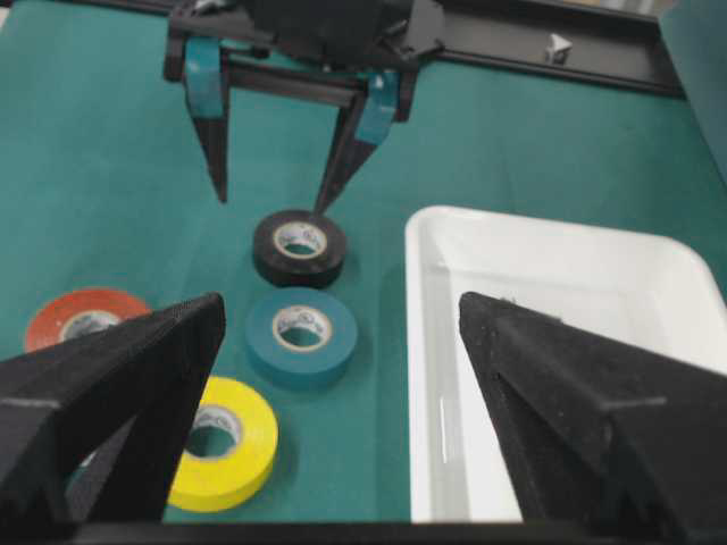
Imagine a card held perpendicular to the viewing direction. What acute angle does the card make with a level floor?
~46 deg.
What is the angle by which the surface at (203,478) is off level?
~0 deg.
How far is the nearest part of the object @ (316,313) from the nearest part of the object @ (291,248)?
~0.01 m.
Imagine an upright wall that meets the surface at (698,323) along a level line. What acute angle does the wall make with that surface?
~14 deg.
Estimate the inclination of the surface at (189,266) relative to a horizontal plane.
~0 deg.
